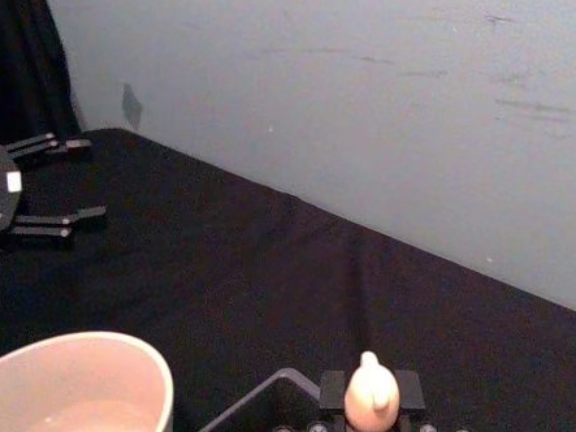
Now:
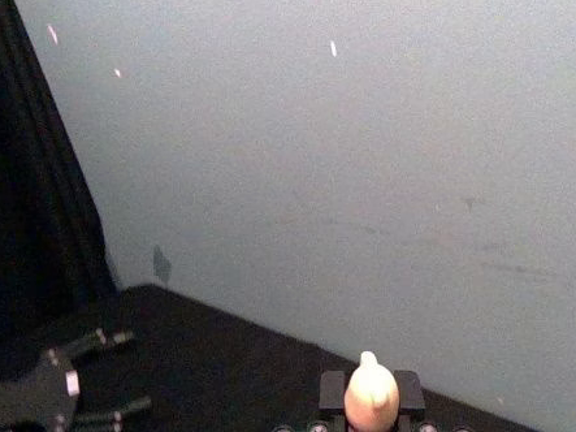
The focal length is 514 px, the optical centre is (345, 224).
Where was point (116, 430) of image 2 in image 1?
[63, 233]
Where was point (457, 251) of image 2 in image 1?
[468, 85]
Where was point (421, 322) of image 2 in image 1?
[415, 170]
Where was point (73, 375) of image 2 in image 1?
[15, 174]
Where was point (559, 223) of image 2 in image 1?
out of view
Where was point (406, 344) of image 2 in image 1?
[395, 195]
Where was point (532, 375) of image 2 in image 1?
[531, 231]
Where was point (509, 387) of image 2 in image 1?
[502, 244]
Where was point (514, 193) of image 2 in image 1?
[550, 8]
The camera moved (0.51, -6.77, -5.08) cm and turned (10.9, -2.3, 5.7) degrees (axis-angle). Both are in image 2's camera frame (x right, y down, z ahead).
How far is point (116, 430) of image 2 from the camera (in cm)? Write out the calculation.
In image 1: (63, 233)
Lens distortion: small
With the camera's turn undone = (63, 233) rotated by (-10.9, 2.3, -5.7) degrees = (89, 358)
Parallax in y = 358 − 430 = -72 px
Pixels from centre = 358 − 224 = 134 px
Depth = (focal length × move down − pixels from centre × move ahead) ÷ parallax = (514 × (-6.77) − 134 × (-5.08)) ÷ (-72) = (-3479.78 − (-680.72)) ÷ (-72) = -2799.06 ÷ (-72) = 38.9 cm
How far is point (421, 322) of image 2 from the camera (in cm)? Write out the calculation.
In image 1: (415, 170)
Lens distortion: small
With the camera's turn undone = (415, 170) rotated by (-10.9, 2.3, -5.7) degrees = (435, 260)
Parallax in y = 260 − 322 = -62 px
Pixels from centre = 260 − 224 = 36 px
Depth = (focal length × move down − pixels from centre × move ahead) ÷ parallax = (514 × (-6.77) − 36 × (-5.08)) ÷ (-62) = (-3479.78 − (-182.88)) ÷ (-62) = -3296.9 ÷ (-62) = 53.2 cm
